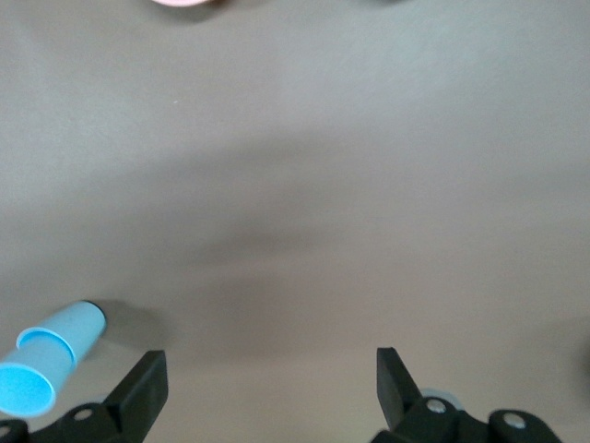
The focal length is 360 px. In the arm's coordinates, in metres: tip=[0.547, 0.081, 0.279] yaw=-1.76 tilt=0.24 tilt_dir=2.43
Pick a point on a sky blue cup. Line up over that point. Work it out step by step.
Sky blue cup: at (35, 371)
Going straight down, the gripper lands at: (314, 197)
Error right in the image ≈ -0.285 m
Error up in the image ≈ -0.156 m
Image right, in the arm's axes = (cos(yaw), sin(yaw)) = (cos(-1.76), sin(-1.76)) = (-0.188, -0.982)
Image up, in the arm's axes = (-sin(yaw), cos(yaw)) = (0.982, -0.188)
Move = error right · image right + error up · image up = -0.285 · (-0.188, -0.982) + (-0.156) · (0.982, -0.188) = (-0.100, 0.309) m
Goal = tip + move = (0.547, 0.081) + (-0.100, 0.309) = (0.447, 0.390) m
Length of the move = √((-0.100)² + 0.309²) = 0.325 m
Lined up to begin with (within 0.02 m)? 0.325 ≥ 0.02, so no
